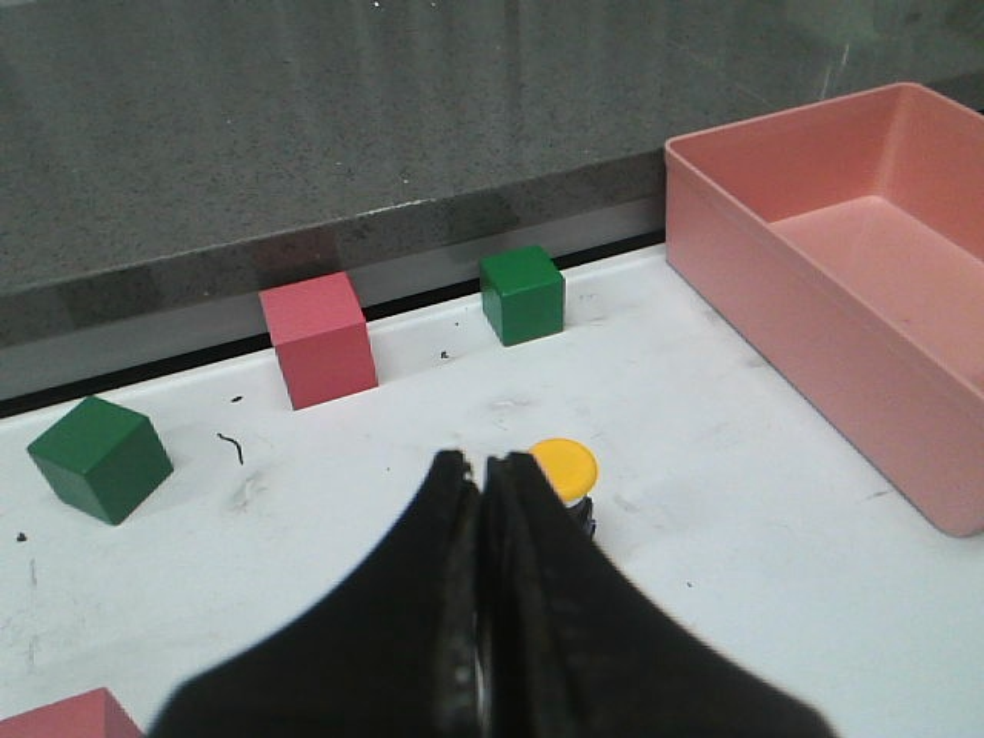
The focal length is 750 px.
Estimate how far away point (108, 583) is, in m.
0.416
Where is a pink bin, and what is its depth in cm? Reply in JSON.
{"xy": [824, 222], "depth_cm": 64.7}
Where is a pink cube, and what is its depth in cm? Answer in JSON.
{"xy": [315, 322], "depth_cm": 48.4}
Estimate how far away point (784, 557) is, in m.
0.410
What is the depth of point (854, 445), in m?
0.459
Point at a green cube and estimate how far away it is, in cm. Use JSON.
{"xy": [100, 457], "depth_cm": 42.1}
